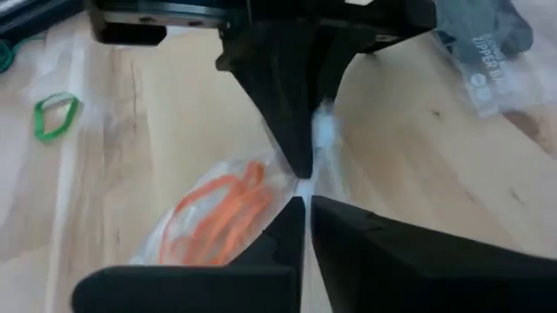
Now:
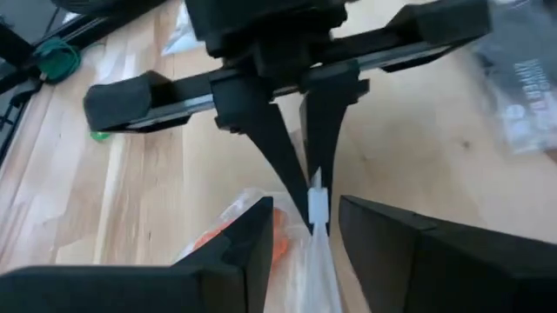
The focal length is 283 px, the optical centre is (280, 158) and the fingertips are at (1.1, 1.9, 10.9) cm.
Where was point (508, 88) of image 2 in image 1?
[470, 59]
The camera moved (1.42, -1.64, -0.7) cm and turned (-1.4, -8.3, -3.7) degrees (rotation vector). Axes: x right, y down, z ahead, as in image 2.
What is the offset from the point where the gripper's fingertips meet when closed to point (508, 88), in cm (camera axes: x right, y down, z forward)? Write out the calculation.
In image 1: (470, 59)
Lens distortion: small
Corrected for the turn = (470, 59) rotated by (1.4, 8.3, 3.7) degrees = (546, 54)
Parallax in x = 546 - 508 = 38 px
Pixels from centre = 546 - 280 = 266 px
Depth = (focal length * move right - pixels from centre * move ahead) / parallax = (283 * 1.42 - 266 * (-0.7)) / 38 = (401.86 - (-186.2)) / 38 = 588.06 / 38 = 15.5 cm
Right of the camera ≈ 12.7 cm
Down from the camera ≈ -3.9 cm
From the fingertips = (right, down, depth) - fingertips = (12.7, -3.9, 15.5) - (1.1, 1.9, 10.9) = (11.6, -5.8, 4.6) cm
Would the fingertips close on that exact spot? no
